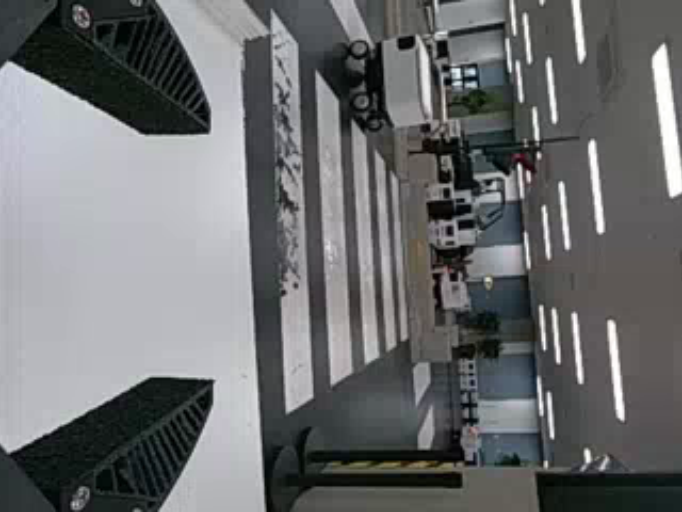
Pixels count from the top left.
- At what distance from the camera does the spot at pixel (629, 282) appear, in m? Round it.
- About 4.83 m
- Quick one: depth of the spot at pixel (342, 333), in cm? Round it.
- About 347 cm
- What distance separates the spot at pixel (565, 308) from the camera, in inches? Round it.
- About 337 in
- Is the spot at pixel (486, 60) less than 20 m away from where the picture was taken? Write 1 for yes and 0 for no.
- 1
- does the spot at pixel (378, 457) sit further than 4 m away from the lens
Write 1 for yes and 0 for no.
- 0
